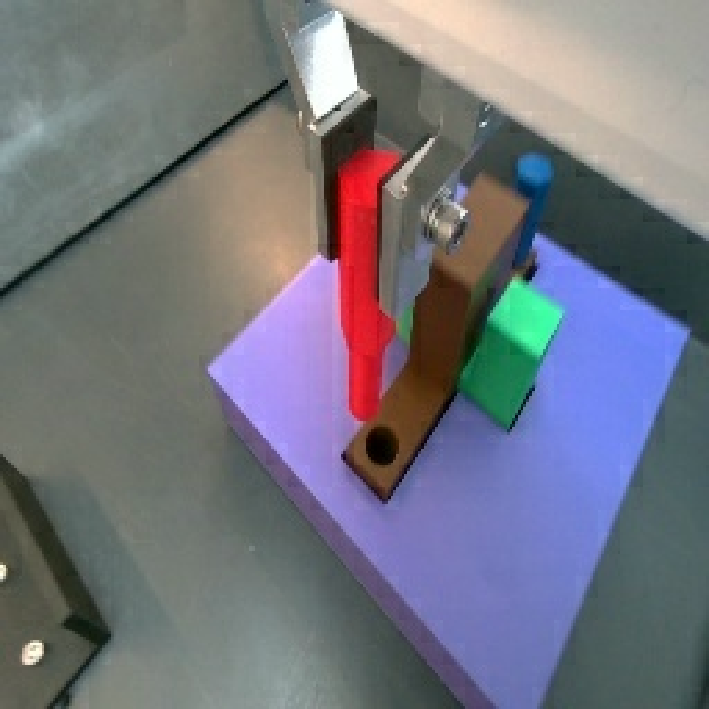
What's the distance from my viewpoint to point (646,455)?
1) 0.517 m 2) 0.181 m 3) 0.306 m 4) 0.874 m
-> 3
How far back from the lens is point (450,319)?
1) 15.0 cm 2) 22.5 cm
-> 2
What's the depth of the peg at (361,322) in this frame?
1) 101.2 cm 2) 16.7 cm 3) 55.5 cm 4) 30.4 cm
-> 2
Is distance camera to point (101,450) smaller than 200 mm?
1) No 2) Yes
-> 1
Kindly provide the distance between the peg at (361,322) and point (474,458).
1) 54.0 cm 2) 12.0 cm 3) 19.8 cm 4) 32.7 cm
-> 2
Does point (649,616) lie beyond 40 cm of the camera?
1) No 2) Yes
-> 1
